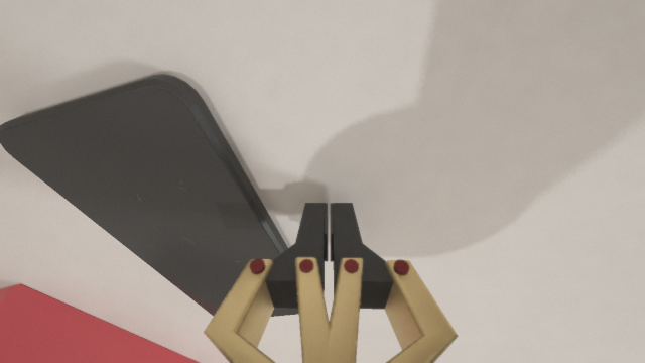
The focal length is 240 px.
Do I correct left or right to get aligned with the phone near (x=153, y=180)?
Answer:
Left.
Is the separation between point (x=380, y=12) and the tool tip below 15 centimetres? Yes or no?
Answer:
Yes.
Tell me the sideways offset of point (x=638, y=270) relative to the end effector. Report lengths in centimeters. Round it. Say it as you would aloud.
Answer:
Right: eighteen centimetres.
